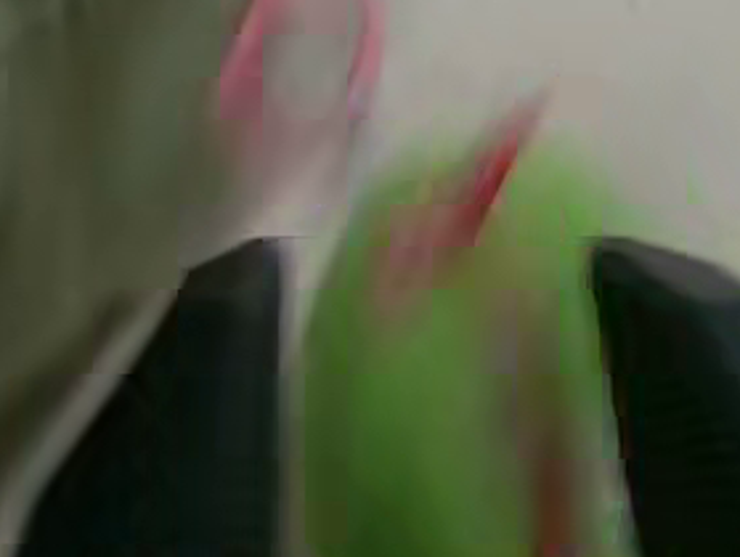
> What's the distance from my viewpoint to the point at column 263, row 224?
19.1 centimetres
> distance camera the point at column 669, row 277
8.9 centimetres
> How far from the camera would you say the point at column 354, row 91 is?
22.1 centimetres
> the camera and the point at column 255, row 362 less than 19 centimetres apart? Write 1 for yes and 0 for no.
1
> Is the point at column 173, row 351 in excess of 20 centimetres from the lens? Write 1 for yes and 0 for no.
0
